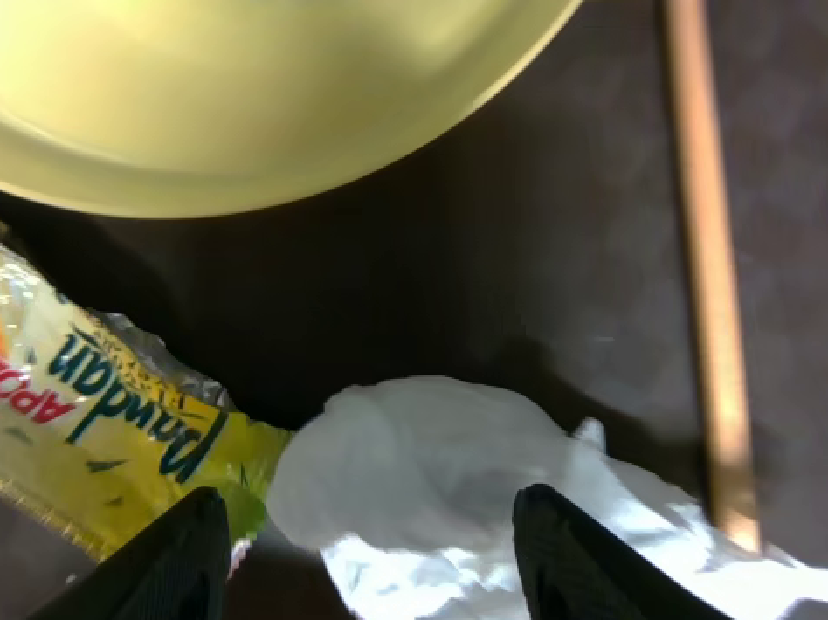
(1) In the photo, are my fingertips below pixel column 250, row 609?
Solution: No.
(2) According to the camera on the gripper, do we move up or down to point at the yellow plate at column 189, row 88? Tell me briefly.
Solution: Go up.
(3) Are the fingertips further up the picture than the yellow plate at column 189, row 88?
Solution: No.
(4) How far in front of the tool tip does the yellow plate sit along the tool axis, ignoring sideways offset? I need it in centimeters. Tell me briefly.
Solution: Estimated 6.0 cm.
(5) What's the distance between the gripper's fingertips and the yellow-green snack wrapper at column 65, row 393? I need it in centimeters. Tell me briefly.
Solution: Distance is 7.0 cm.
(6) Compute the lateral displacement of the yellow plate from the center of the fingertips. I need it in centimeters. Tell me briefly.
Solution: Should be 3.7 cm left.
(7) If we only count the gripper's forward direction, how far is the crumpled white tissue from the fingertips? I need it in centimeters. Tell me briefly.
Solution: 0.9 cm ahead.
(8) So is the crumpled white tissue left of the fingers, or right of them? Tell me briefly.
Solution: Right.
